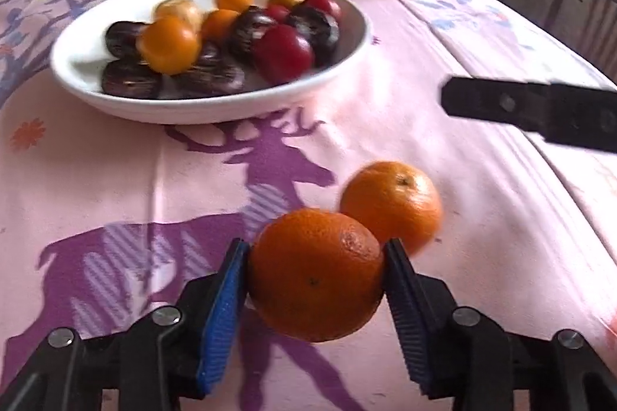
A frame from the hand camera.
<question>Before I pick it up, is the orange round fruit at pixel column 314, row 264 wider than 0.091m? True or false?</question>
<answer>False.</answer>
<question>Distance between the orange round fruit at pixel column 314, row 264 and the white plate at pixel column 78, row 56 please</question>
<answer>About 26.1cm.</answer>
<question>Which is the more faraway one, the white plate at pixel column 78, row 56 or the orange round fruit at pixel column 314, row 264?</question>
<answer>The white plate.</answer>
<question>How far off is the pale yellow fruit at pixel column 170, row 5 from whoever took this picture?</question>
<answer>About 26.7cm.</answer>
